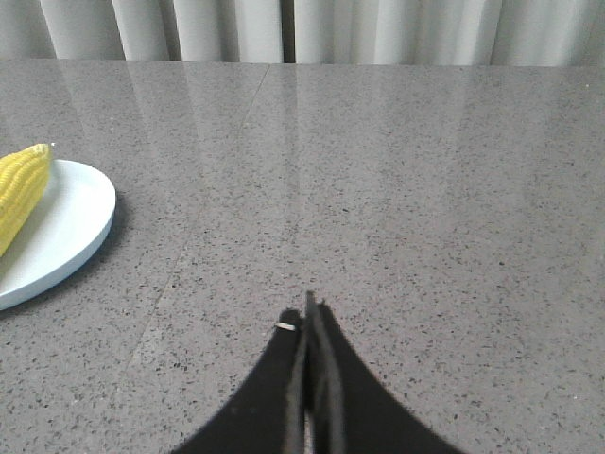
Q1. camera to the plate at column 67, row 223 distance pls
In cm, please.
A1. 38.2 cm

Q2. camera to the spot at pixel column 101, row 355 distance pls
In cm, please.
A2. 28.1 cm

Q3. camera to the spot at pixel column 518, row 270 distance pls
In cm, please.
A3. 33.0 cm

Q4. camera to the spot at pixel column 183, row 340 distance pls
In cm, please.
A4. 28.8 cm

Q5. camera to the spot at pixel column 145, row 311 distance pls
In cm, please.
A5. 30.7 cm

